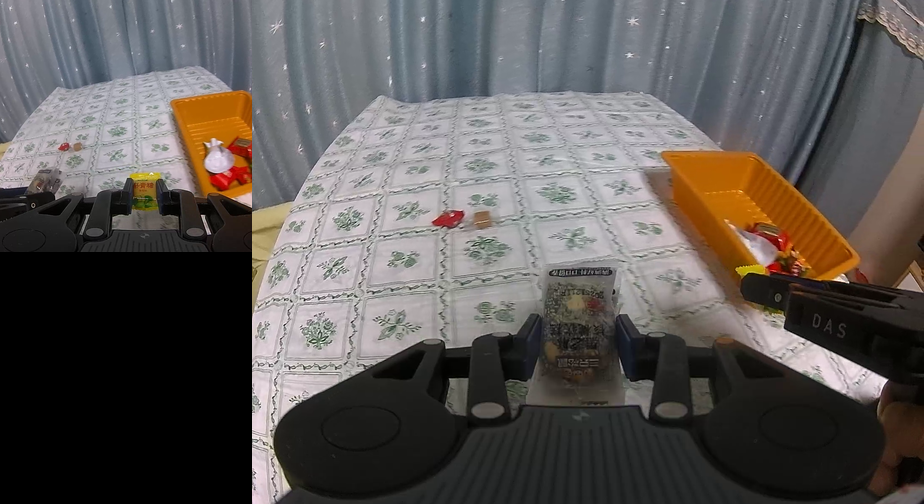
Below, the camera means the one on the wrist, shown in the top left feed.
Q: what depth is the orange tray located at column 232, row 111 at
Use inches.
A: 14.9in
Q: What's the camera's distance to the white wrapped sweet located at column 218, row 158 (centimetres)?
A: 25.7cm
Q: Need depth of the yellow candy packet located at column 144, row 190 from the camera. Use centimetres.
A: 13.0cm
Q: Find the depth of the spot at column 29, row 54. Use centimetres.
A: 78.0cm
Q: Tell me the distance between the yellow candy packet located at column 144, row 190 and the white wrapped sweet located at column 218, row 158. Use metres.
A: 0.189m
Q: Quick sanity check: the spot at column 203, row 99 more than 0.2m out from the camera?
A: yes
